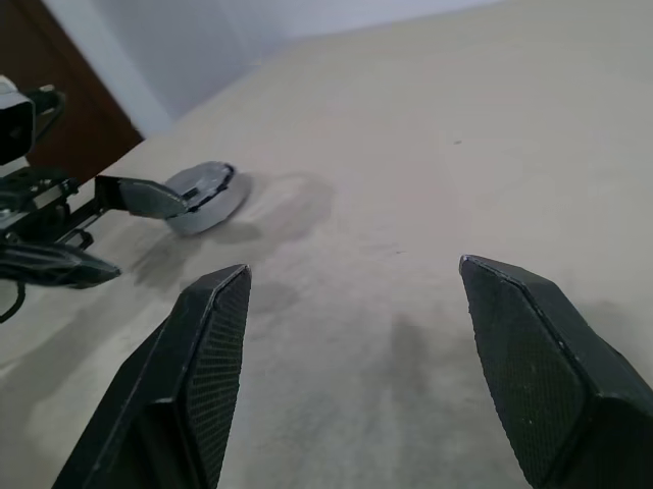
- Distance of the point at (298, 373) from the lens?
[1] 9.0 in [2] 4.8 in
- [1]
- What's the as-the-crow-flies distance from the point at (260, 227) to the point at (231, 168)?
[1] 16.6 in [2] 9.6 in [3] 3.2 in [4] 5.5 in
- [3]
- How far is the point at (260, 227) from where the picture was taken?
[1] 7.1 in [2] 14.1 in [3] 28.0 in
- [2]
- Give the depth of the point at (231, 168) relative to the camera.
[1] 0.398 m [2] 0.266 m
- [1]
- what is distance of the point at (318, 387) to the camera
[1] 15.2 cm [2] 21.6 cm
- [2]
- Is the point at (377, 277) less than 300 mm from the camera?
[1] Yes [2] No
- [1]
